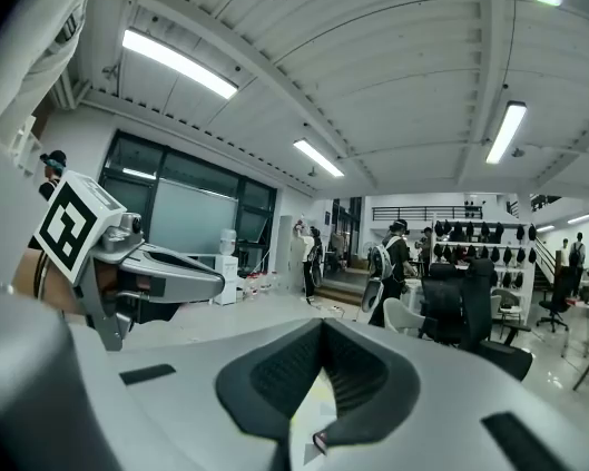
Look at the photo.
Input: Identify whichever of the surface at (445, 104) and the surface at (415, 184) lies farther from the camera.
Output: The surface at (415, 184)
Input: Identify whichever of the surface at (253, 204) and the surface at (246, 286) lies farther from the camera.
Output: The surface at (253, 204)
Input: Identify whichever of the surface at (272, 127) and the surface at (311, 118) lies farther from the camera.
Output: The surface at (272, 127)
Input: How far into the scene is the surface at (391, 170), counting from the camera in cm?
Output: 295 centimetres
